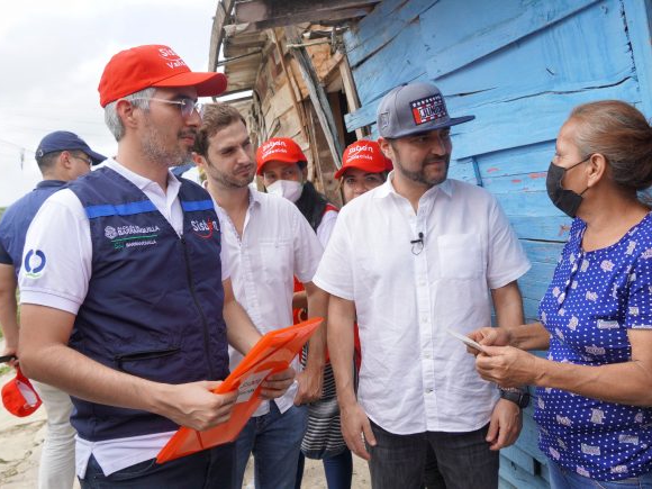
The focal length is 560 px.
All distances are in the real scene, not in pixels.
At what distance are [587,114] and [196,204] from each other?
1.33m

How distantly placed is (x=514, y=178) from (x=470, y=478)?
51.8 inches

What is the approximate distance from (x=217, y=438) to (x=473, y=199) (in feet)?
4.25

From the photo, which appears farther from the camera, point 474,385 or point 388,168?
point 388,168

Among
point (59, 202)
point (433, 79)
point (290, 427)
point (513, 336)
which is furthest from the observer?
point (433, 79)

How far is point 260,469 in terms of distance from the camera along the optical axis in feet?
8.43

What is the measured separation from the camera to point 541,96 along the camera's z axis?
7.30ft

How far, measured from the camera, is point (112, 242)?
5.56 feet

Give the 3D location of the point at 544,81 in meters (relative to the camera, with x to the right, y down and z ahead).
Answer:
(0.88, -0.65, 2.20)

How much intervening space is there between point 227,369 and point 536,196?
1.47 m

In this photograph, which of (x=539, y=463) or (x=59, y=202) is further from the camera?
(x=539, y=463)

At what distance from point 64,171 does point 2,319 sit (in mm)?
1012

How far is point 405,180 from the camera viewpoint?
2.26 metres

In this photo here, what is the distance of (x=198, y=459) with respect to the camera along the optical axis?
1859 millimetres

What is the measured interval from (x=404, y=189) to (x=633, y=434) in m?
1.19

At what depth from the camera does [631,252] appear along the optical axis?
5.07 ft

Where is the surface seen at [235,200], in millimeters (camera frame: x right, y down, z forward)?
(-430, -210, 2725)

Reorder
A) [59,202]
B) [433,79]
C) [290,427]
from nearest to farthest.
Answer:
[59,202] → [290,427] → [433,79]

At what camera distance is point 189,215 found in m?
1.93

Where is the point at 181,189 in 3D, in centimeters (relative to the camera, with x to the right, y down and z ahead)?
(-50, -19, 200)

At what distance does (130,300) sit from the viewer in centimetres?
170

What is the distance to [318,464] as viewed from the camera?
435 centimetres

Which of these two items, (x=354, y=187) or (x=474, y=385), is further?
(x=354, y=187)
